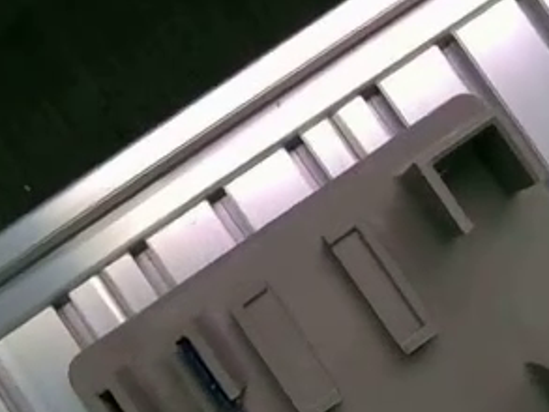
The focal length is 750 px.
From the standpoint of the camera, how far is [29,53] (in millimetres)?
1179

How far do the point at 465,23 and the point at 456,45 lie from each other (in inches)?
0.41

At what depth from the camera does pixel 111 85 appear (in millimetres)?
1170

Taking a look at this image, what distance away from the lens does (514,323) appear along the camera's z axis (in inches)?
11.90

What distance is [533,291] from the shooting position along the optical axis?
303 mm

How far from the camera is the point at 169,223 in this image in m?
0.320

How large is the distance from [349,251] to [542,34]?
0.130 metres

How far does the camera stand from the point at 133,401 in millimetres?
284

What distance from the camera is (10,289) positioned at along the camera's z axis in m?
0.318

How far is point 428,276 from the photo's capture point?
0.305m

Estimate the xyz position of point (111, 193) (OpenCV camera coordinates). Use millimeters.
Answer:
(-69, -5, 319)

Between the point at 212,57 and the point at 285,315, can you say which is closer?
the point at 285,315

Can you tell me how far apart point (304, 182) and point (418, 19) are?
87mm

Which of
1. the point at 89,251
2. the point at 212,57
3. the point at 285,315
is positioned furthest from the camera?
the point at 212,57

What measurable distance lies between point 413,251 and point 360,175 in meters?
0.039

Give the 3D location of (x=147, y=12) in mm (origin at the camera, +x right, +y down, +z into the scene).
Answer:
(-197, -300, 1180)

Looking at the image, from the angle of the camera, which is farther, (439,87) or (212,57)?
(212,57)

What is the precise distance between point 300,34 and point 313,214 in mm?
78

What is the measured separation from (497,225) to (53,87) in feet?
3.238

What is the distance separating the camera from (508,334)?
30.2 centimetres

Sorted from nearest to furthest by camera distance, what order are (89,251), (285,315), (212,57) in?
(285,315), (89,251), (212,57)

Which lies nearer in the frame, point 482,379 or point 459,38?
point 482,379

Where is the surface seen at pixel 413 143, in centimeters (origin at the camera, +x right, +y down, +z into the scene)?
(5.9, -2.6, 31.2)
